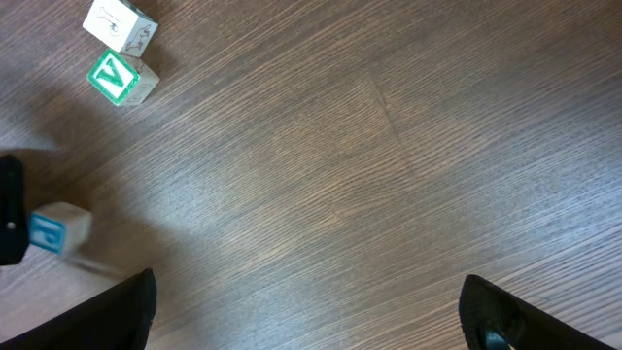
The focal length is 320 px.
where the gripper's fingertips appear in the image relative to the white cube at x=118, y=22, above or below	below
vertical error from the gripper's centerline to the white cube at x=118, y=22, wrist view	8cm up
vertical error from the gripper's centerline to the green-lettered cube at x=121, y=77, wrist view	4cm up
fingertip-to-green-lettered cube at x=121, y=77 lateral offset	13cm left
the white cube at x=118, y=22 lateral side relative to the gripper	left
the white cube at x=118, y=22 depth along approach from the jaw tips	17cm
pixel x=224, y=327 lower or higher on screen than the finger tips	lower
